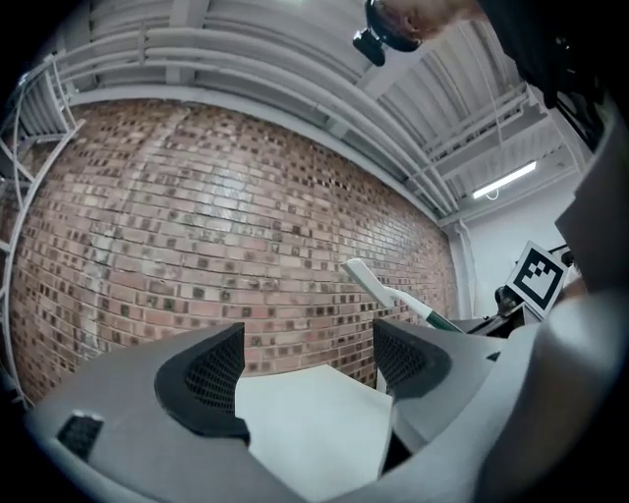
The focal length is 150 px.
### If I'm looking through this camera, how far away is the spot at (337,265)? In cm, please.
88.1

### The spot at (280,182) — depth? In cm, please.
83.6

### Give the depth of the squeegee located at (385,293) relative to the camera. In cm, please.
23.9

